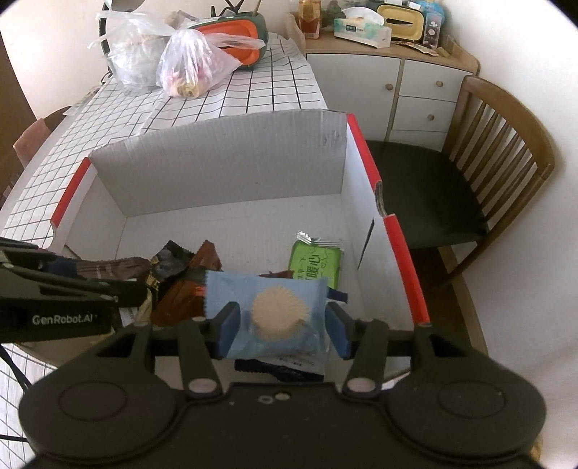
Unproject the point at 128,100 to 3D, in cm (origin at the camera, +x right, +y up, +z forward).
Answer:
(-40.9, 38.4, 54.8)

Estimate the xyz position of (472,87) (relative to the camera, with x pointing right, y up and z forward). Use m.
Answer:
(0.596, 0.498, 0.579)

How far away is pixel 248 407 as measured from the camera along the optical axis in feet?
0.16

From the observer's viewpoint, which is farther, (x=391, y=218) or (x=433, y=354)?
(x=391, y=218)

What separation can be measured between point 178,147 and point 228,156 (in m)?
0.05

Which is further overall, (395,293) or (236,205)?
(236,205)

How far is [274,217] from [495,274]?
847mm

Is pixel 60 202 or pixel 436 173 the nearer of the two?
pixel 60 202

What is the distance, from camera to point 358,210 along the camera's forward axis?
0.22 meters

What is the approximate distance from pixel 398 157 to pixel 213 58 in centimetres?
65.2

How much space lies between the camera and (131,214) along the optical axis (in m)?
0.30

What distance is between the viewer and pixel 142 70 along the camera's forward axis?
498 millimetres

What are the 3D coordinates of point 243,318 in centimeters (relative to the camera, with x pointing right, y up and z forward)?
(-2.2, -4.0, 14.2)

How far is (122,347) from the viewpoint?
7.2 cm

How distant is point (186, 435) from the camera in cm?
4.0

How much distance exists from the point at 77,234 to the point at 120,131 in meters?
0.34

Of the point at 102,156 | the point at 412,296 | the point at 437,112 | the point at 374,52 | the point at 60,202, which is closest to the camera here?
the point at 412,296

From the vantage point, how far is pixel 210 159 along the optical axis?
251 millimetres

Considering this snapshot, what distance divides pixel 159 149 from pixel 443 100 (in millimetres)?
879

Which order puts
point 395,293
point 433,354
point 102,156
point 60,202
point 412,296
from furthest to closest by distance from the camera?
point 102,156
point 60,202
point 395,293
point 412,296
point 433,354

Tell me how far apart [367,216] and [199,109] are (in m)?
0.42

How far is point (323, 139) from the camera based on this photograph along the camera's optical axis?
23.7 cm

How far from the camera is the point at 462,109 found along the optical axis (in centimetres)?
66.8
